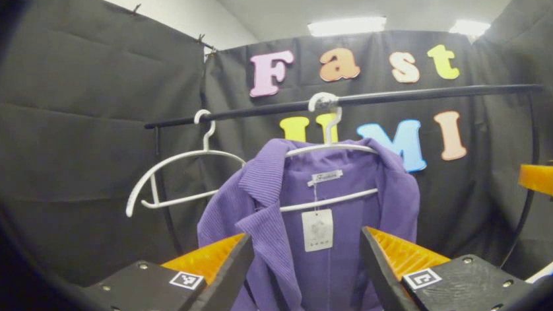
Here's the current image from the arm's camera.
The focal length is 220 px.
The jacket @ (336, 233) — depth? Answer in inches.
13 inches
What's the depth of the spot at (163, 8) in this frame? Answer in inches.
44 inches
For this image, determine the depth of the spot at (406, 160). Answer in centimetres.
96 centimetres
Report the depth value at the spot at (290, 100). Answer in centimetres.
119 centimetres
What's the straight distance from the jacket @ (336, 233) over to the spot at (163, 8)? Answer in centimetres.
197 centimetres
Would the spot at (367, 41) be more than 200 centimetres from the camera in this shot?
no
